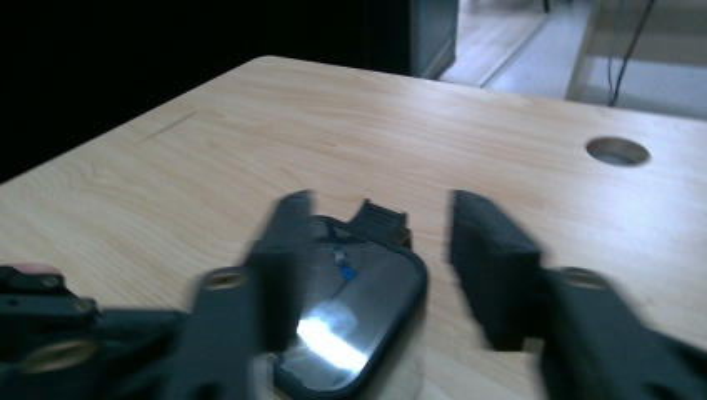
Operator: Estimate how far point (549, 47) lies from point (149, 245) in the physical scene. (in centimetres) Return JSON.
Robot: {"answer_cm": 244.9}
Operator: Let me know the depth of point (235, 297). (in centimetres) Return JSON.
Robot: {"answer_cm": 6.3}
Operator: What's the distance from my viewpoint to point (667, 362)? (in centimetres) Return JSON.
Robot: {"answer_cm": 4.8}
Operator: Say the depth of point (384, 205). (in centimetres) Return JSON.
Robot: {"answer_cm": 30.6}
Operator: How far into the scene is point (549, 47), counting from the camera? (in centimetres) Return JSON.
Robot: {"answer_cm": 212.9}
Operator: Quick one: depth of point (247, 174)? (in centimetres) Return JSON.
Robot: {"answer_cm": 36.5}
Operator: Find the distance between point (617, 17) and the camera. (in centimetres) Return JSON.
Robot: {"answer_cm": 111.2}
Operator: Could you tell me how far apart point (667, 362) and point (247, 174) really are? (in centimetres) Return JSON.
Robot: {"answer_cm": 35.3}
